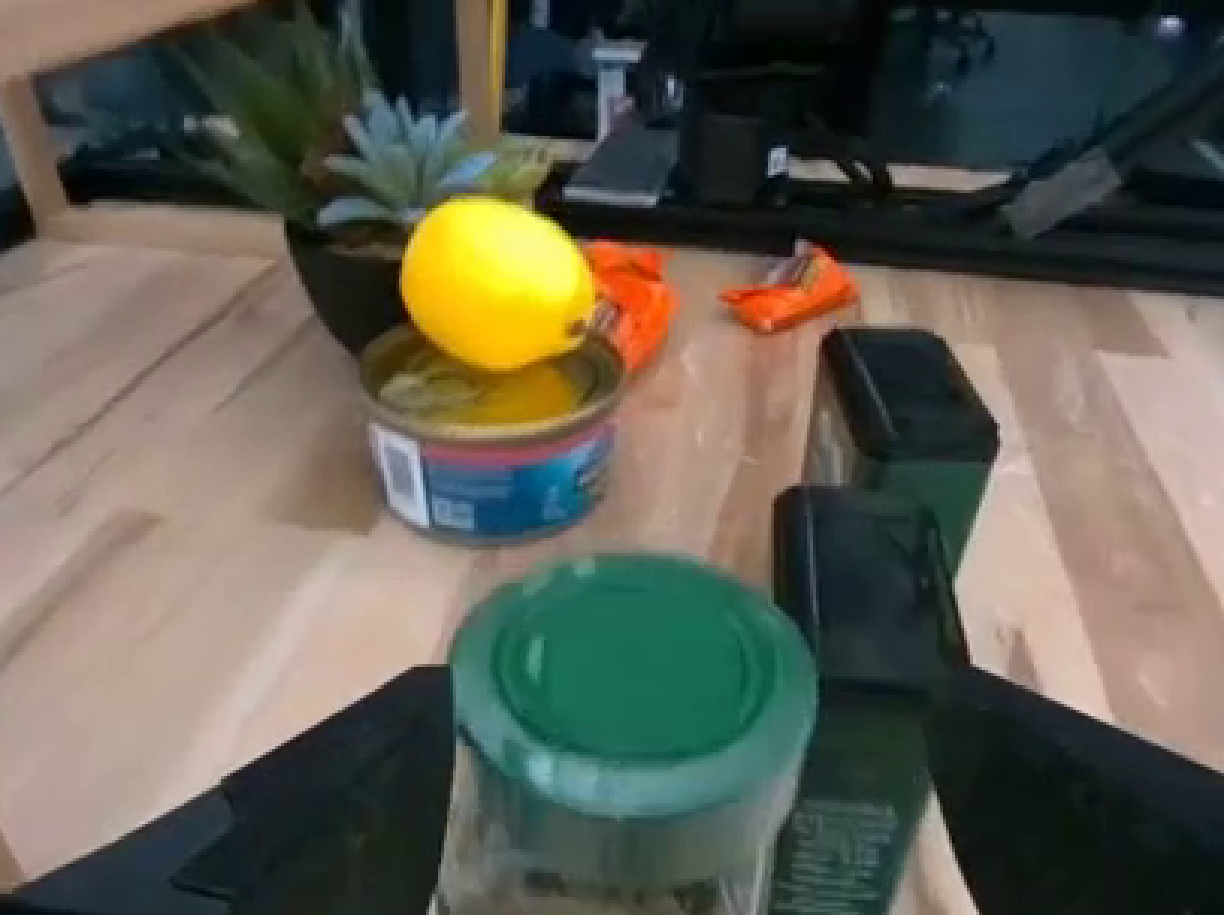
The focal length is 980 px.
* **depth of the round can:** 11.4 inches.
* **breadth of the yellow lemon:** 2.4 inches.
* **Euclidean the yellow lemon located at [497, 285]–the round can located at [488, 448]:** 2.0 inches.
